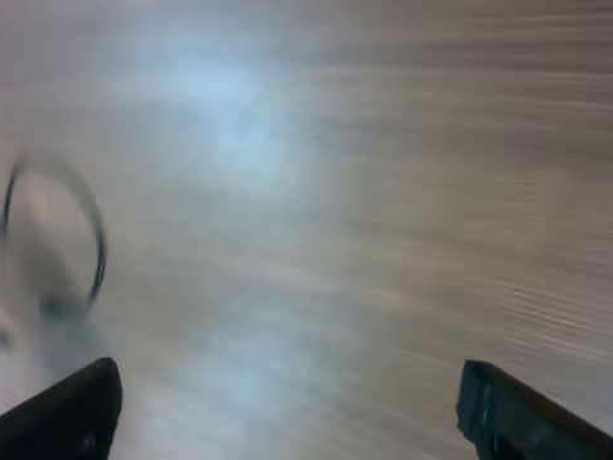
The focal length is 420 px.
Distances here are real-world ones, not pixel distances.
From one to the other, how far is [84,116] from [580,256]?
1.314 ft

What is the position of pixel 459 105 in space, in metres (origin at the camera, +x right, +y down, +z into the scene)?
(0.086, -0.070, 0.236)

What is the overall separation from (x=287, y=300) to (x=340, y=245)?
0.199ft

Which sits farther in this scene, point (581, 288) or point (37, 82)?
point (37, 82)

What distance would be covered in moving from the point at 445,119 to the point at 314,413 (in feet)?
0.739

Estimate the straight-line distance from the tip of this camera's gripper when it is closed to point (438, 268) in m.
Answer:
0.180

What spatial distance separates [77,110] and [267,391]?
306 millimetres

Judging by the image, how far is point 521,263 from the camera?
0.766 feet

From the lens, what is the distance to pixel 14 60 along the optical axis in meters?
0.410

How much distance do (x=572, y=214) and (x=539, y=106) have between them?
5.9 centimetres

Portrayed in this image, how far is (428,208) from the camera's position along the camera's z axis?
25.2cm

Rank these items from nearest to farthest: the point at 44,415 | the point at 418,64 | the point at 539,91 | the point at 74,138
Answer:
the point at 44,415
the point at 539,91
the point at 418,64
the point at 74,138

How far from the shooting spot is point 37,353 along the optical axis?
0.470 m

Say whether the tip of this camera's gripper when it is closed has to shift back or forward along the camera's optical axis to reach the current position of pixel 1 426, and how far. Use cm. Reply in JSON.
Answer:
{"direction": "back", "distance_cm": 3.4}

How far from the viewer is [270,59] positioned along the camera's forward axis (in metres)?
0.284

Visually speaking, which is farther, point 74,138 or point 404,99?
point 74,138

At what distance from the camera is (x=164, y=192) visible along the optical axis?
34.5cm

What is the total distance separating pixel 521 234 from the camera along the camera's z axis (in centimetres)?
23.1

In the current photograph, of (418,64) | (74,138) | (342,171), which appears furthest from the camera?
(74,138)

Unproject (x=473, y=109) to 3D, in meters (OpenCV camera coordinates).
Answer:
(0.093, -0.067, 0.233)

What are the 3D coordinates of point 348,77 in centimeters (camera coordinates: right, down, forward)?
(2.6, -9.6, 26.1)

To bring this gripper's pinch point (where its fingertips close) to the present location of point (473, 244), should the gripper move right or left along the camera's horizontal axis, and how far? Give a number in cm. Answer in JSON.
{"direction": "right", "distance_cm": 10.0}

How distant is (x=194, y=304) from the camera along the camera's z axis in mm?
348

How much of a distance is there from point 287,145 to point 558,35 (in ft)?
0.541

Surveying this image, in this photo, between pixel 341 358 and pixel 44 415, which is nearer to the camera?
pixel 44 415

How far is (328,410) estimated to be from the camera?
304 mm

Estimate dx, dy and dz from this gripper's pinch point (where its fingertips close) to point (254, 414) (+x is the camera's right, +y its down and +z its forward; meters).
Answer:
(-0.040, 0.116, 0.241)
